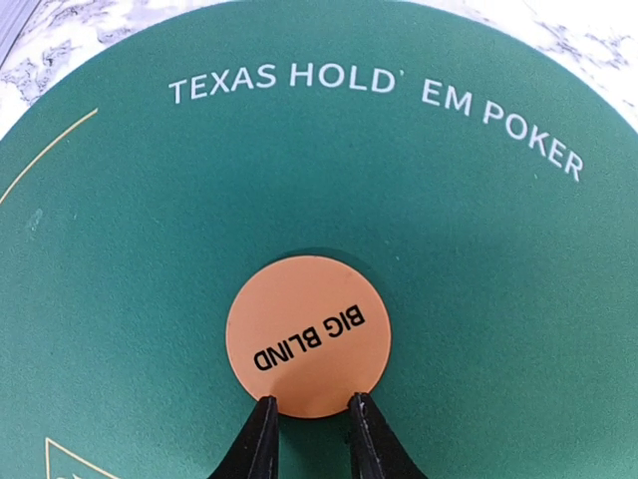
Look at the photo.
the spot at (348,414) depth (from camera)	0.096 m.
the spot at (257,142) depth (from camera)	0.113 m.
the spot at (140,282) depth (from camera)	0.107 m.
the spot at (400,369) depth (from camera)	0.097 m.
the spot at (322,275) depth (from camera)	0.099 m.
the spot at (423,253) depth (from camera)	0.103 m.
